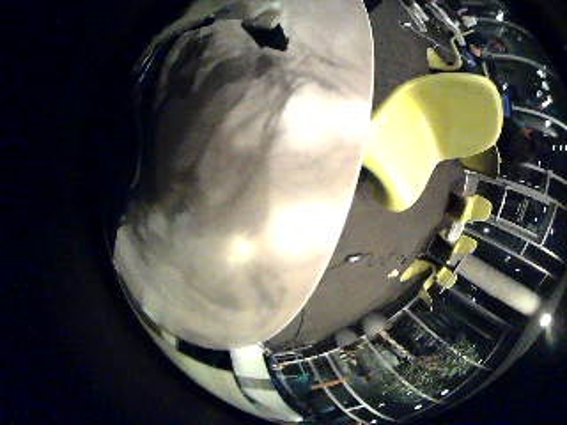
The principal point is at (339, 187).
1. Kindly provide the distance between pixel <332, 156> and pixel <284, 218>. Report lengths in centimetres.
5.1
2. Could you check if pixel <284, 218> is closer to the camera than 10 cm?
yes
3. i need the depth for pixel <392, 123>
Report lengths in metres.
0.467
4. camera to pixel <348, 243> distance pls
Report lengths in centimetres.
113.7
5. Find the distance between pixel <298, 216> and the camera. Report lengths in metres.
0.085
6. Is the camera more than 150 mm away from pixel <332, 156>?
no
